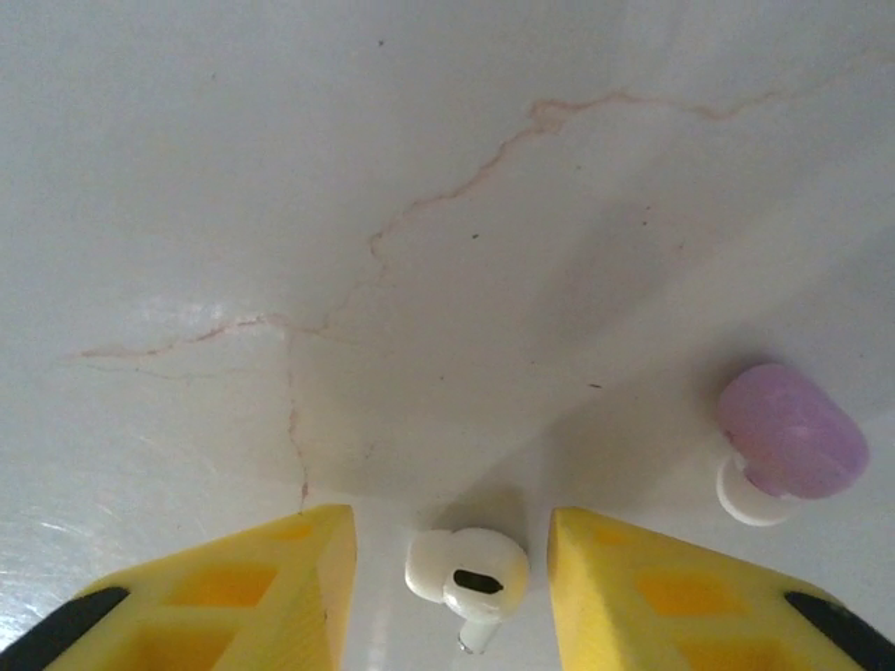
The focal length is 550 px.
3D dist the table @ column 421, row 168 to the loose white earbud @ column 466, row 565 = 0.070 metres
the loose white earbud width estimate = 0.021 metres
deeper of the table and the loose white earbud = the loose white earbud
